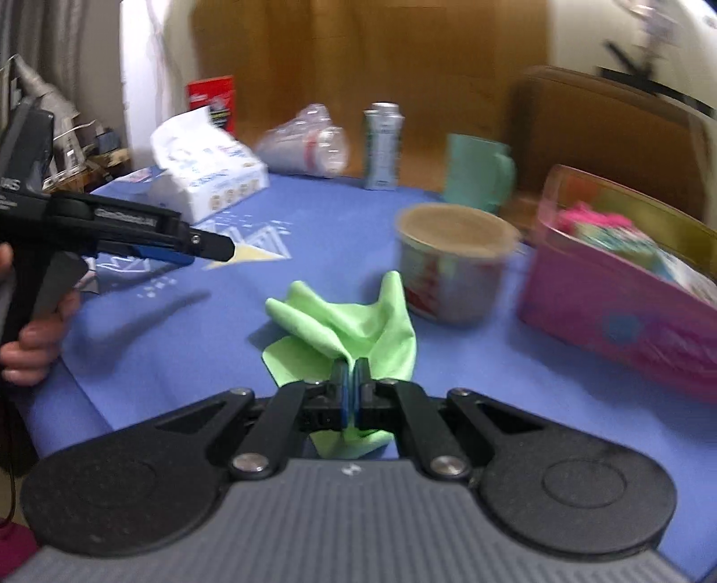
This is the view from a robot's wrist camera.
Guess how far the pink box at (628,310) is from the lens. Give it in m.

0.150 m

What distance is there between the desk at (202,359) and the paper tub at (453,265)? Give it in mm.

158 mm

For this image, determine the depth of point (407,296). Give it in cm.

22.1 cm

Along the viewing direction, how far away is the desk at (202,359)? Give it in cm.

17.9 cm

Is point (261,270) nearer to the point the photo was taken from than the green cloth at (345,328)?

no

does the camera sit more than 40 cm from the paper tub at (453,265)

no

